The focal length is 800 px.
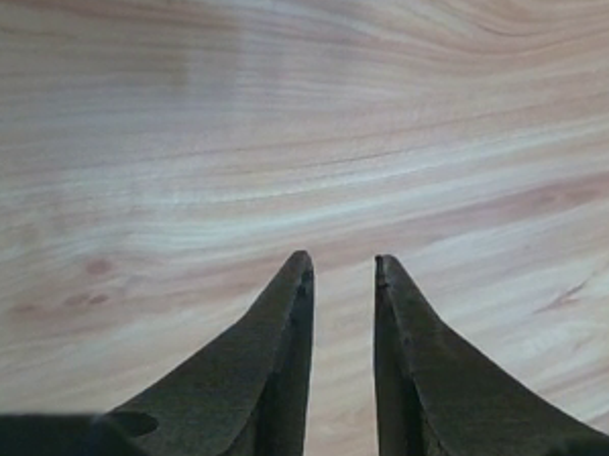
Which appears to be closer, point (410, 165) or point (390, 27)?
point (390, 27)

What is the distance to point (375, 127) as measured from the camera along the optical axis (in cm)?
19.1

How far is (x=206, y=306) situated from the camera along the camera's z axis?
0.213 metres

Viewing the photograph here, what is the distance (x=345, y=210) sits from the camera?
0.687 feet

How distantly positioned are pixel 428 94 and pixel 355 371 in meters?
0.118

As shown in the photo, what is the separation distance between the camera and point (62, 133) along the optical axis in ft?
0.505

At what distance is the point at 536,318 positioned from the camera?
31.2cm

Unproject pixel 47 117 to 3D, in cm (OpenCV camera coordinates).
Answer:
(-4.8, -2.1, 15.0)

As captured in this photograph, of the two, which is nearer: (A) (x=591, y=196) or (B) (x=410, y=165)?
(B) (x=410, y=165)

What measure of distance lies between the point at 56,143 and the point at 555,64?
127mm

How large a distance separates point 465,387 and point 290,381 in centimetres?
2.1

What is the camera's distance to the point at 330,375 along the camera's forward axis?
0.881 feet

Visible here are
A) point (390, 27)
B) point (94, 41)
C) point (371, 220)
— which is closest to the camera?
point (94, 41)

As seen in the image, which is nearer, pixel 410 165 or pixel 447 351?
pixel 447 351

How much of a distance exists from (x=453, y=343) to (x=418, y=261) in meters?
0.140

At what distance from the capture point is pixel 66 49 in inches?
5.57

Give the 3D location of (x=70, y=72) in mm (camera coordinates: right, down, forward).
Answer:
(-42, -28, 145)

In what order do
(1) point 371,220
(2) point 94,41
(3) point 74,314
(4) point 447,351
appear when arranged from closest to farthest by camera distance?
(4) point 447,351
(2) point 94,41
(3) point 74,314
(1) point 371,220

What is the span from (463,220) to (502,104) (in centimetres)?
4.4

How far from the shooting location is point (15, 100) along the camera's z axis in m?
0.145

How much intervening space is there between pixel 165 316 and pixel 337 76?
7.8 cm

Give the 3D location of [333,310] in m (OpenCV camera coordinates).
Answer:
(0.009, 0.024, 0.241)

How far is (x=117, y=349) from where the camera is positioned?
0.686 feet
